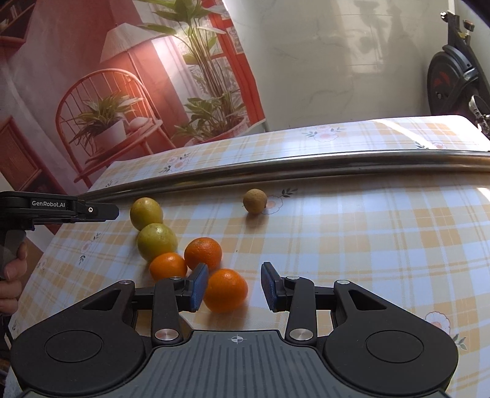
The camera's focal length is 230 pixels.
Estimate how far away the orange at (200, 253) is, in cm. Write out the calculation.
Actual size: about 3.7 cm
Opposite edges: (184, 252), (221, 255)
Size in pixels = sqrt((221 - 184)^2 + (255 - 252)^2) = 37 px
Distance from the camera = focal length * actual size / size in pixels = 230 * 3.7 / 37 = 23.0 cm
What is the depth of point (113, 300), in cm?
7.8
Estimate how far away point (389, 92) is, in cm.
94.3
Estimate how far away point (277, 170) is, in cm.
27.2
